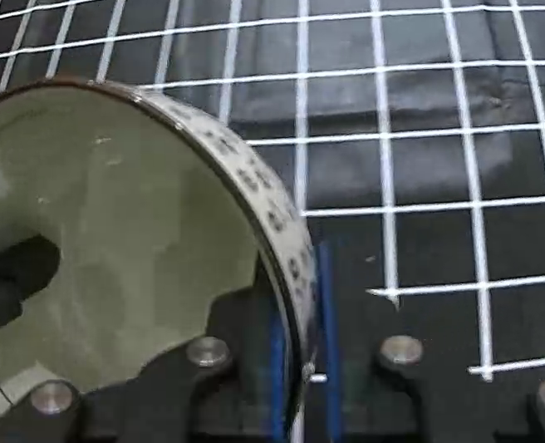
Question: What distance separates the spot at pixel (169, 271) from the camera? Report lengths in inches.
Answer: ~6.1 inches

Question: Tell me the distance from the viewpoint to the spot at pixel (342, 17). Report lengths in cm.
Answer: ~32.7 centimeters

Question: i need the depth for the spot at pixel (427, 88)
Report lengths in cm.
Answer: ~30.1 centimeters

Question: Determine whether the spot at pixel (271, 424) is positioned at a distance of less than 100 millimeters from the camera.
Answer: Yep

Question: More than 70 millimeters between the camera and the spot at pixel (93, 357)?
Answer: Yep

